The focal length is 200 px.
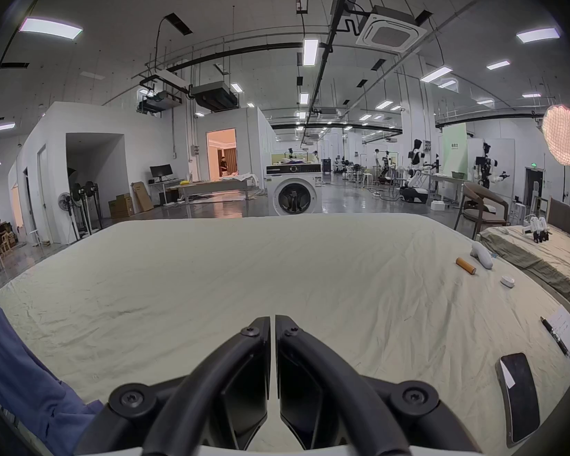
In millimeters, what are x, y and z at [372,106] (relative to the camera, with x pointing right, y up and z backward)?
(3824, 5264, -6954)

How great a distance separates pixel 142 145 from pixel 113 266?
6.08 meters

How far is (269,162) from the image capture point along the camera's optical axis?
7.57m

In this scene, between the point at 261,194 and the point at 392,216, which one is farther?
the point at 261,194

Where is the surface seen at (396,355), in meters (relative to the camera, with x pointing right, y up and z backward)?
(0.166, -0.184, -0.219)

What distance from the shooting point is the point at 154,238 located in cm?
74.5

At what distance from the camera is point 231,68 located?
5.91 m

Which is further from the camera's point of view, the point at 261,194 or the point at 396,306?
the point at 261,194

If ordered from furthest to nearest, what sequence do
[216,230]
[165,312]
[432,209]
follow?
[432,209] > [216,230] > [165,312]

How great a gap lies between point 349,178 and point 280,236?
7.44 metres

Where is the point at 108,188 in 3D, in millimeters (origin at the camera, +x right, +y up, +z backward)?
(-5203, 1205, -4158)

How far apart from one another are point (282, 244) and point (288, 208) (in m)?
1.64

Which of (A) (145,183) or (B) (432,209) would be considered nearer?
(B) (432,209)

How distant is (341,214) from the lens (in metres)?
0.99

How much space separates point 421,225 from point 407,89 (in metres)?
7.25

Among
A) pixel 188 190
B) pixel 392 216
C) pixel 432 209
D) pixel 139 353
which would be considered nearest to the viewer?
pixel 139 353

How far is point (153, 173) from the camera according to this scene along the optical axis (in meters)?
4.82

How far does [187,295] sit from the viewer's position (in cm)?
37.6

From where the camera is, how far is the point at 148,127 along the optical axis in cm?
463.7

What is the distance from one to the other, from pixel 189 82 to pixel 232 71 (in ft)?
7.46

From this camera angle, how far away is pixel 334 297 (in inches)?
14.40

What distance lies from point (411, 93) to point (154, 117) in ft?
28.58

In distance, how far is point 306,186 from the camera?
2.03m
